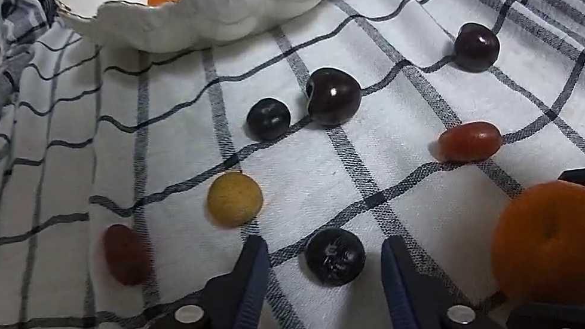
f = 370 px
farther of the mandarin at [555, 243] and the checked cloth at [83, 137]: the checked cloth
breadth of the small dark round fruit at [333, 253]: 2.2 cm
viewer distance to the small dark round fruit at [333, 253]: 12.7 cm
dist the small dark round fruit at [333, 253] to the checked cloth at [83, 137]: 18.5 cm
